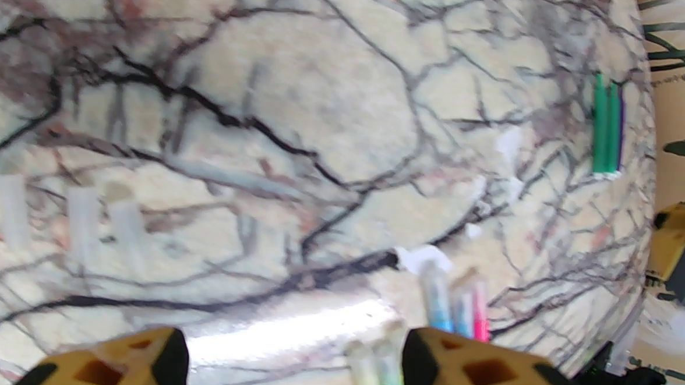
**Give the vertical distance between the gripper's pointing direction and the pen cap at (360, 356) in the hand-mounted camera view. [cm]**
Viewed through the wrist-mounted camera, the pen cap at (360, 356) is displaced vertically from the gripper's boresight by 12.4 cm down.

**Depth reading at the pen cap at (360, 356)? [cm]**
The depth at the pen cap at (360, 356) is 21.2 cm.

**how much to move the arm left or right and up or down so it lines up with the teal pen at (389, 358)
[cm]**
Centering the claw on the teal pen at (389, 358) means moving it 6.7 cm right and 12.9 cm down.

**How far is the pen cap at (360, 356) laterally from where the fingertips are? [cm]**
The left/right gap between the gripper fingers and the pen cap at (360, 356) measures 4.8 cm right.

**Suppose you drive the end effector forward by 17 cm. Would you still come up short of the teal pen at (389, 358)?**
No.

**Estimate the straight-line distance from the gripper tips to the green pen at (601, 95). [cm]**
Straight-line range from the fingertips to the green pen at (601, 95): 42.4 cm.

